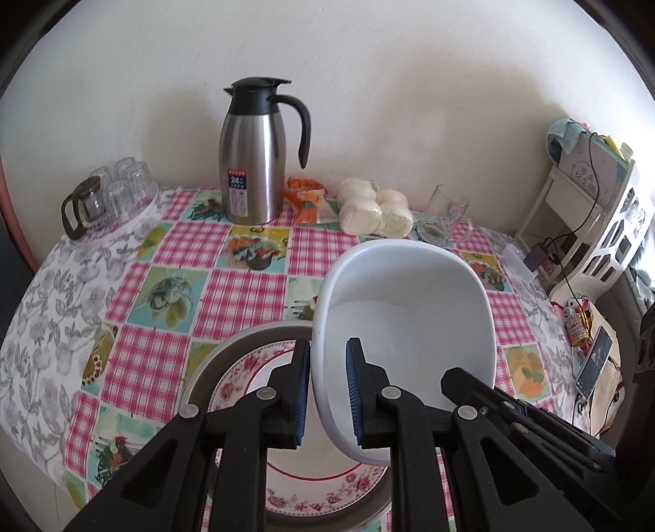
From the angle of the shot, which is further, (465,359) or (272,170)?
(272,170)

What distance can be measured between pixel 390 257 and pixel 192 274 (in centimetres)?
34.3

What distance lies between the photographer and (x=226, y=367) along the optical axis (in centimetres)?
22.5

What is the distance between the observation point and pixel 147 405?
0.728 ft

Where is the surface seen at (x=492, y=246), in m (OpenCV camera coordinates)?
(0.440, -0.093, 0.558)

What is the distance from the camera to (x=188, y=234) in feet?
1.381

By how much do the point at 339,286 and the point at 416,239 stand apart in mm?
438

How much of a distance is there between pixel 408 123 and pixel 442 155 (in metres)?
0.124

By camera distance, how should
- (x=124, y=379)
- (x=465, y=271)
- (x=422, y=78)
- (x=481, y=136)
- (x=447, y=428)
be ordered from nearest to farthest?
(x=447, y=428), (x=465, y=271), (x=124, y=379), (x=422, y=78), (x=481, y=136)

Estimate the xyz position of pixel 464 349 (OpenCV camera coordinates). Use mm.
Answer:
(86, 43, 136)

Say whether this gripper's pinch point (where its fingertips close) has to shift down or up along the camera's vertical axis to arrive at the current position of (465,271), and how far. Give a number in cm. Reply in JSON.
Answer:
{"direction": "up", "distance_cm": 4.0}

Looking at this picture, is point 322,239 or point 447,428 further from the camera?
point 322,239

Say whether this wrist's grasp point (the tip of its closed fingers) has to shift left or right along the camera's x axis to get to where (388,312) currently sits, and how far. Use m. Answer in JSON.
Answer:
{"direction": "right", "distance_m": 0.041}

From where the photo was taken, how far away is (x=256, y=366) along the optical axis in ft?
0.796

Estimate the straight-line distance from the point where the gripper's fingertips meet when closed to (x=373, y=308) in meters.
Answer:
0.046

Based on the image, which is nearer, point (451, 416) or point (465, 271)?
point (451, 416)

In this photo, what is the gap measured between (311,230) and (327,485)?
1.364ft

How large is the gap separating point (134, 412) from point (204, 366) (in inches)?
5.60

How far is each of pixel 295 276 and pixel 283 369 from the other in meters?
0.305

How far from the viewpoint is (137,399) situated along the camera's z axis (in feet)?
0.728

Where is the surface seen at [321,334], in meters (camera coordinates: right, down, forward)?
(-0.002, 0.021, 0.096)

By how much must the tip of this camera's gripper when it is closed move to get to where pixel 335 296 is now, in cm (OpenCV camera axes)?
(0.5, -2.6, 0.8)

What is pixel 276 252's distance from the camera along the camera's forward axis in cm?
42.5

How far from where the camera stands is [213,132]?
46.5 cm

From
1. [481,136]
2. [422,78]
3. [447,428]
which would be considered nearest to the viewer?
[447,428]

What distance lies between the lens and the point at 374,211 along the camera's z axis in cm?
44.1

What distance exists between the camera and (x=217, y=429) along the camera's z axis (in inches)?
2.47
